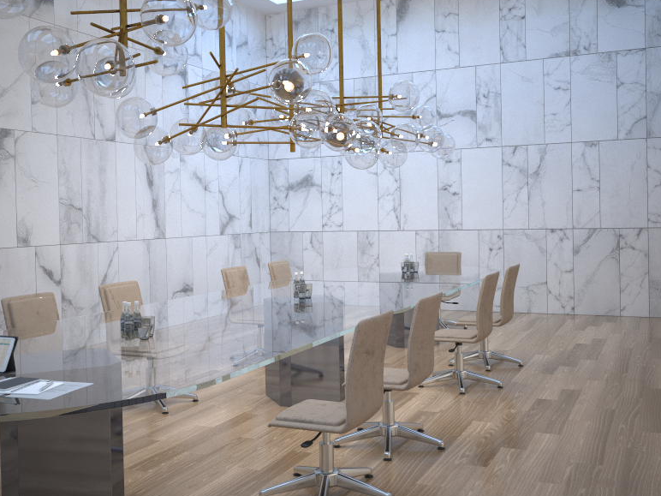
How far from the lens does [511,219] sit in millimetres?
11464

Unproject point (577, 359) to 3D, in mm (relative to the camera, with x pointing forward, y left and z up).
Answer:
(7834, -2515, -1132)

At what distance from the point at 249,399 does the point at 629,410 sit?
9.77 feet

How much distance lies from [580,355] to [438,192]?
176 inches

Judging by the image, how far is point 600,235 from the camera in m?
11.0

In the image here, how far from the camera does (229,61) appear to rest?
1191 cm

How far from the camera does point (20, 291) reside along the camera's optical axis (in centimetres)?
807

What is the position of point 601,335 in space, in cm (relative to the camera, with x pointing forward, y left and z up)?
(929, -327, -105)

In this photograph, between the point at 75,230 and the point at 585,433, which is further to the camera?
the point at 75,230

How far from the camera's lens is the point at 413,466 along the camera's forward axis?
4.62 meters

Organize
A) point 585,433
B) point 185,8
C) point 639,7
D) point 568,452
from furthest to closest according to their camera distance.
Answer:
point 639,7 > point 585,433 > point 568,452 > point 185,8

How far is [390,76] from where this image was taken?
12.1 metres

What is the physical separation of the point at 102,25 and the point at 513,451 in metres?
7.12

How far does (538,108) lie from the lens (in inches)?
442

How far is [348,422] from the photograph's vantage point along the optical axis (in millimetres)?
3847

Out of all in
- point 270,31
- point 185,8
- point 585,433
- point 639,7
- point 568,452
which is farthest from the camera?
point 270,31

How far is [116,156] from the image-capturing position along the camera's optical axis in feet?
31.0

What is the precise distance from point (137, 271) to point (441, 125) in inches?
204

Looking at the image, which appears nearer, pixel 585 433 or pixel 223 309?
pixel 585 433

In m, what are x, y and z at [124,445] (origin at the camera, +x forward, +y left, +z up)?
(5.14, 1.39, -1.33)

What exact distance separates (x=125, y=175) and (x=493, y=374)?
526 cm

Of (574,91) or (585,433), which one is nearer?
(585,433)

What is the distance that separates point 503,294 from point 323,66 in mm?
3259
